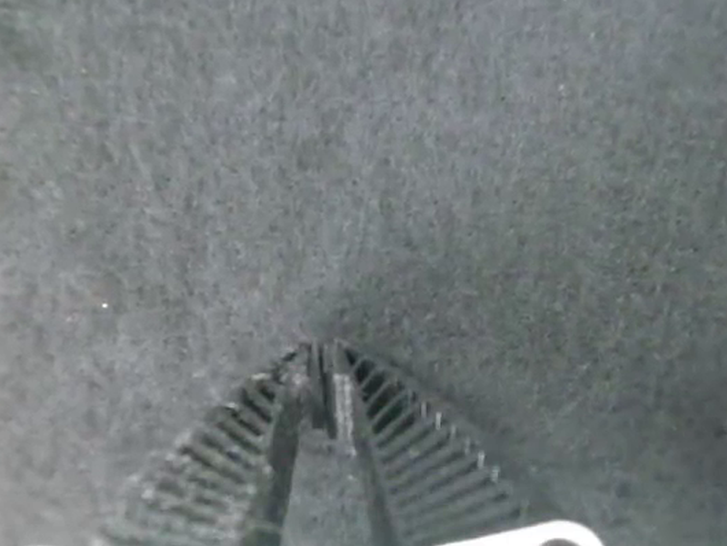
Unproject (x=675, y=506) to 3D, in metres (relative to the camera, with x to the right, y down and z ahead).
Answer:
(0.063, 0.047, 0.126)

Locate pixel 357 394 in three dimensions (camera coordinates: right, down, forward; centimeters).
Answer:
(-0.1, 2.1, 10.9)

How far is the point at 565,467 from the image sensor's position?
126mm

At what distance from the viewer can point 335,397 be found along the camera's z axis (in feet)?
0.372

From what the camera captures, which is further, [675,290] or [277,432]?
[675,290]

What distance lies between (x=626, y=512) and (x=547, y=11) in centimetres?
9.7

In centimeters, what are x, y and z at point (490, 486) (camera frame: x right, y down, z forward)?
(1.8, 3.1, 9.0)

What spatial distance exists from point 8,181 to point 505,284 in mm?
96

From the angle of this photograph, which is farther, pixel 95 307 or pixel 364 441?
pixel 95 307

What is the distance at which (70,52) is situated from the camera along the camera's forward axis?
0.374 ft

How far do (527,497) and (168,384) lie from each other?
74mm

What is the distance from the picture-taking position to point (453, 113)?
11.5 centimetres

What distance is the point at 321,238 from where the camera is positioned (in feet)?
0.393

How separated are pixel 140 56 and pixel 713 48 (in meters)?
0.103

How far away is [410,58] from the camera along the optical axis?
0.113 meters

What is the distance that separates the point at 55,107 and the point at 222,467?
0.073 metres

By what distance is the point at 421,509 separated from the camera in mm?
87

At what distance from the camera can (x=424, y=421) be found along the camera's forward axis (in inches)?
4.05

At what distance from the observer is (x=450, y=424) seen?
101 mm

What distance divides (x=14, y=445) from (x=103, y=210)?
5.3 cm
